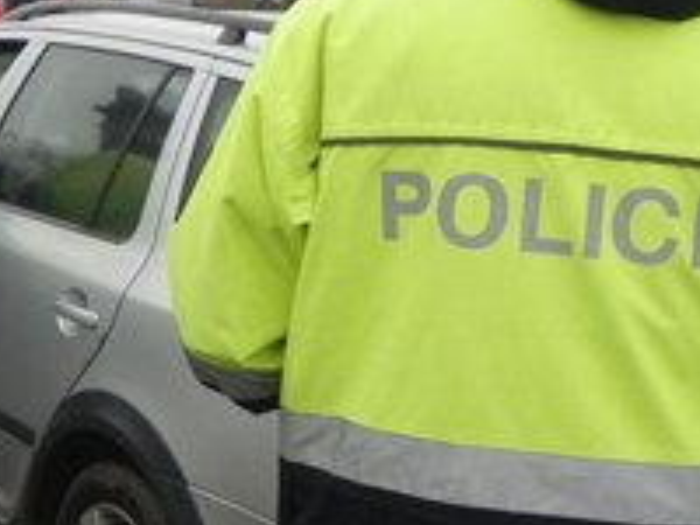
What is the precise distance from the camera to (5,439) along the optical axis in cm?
381

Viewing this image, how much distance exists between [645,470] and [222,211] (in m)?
0.53

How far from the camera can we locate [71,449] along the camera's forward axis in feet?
11.5

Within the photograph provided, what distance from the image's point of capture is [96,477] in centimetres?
341

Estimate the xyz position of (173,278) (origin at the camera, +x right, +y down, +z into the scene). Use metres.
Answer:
(-0.21, 0.02, 1.84)

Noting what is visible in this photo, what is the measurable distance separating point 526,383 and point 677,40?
14.7 inches

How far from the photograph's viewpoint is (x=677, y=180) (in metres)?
1.55

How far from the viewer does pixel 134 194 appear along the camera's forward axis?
11.7 feet

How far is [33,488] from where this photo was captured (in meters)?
3.64

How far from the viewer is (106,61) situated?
3.92m

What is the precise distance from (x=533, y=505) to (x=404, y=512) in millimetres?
135

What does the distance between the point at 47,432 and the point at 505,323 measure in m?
2.21

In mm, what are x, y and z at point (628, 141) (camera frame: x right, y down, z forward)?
(271, -120, 1549)

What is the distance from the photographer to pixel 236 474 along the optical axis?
2.98m

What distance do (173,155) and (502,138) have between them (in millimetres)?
1995

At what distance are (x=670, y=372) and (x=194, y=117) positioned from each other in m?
2.08

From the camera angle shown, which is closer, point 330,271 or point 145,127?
point 330,271

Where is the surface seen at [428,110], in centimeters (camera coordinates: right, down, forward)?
(8, -15, 158)

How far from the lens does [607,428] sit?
1.56 meters

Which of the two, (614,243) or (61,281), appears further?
(61,281)

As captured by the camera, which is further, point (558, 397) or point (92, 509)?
point (92, 509)
